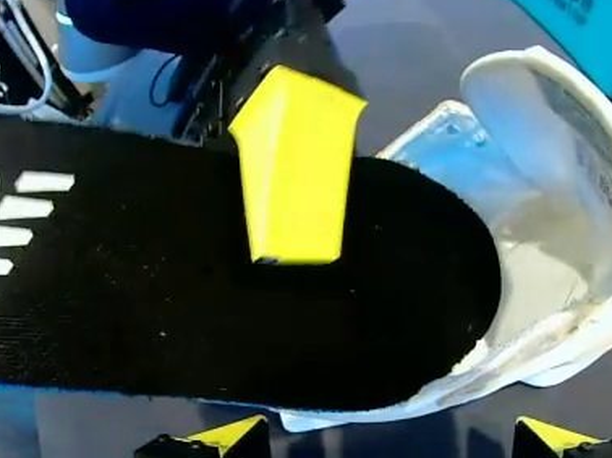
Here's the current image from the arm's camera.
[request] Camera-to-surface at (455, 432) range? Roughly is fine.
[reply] ~150 mm
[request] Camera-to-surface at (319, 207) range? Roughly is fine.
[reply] ~72 mm
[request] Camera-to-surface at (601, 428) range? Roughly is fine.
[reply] ~120 mm
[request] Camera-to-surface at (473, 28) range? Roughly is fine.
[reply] ~333 mm
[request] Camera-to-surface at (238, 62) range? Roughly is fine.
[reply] ~96 mm
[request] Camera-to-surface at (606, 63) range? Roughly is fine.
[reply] ~226 mm
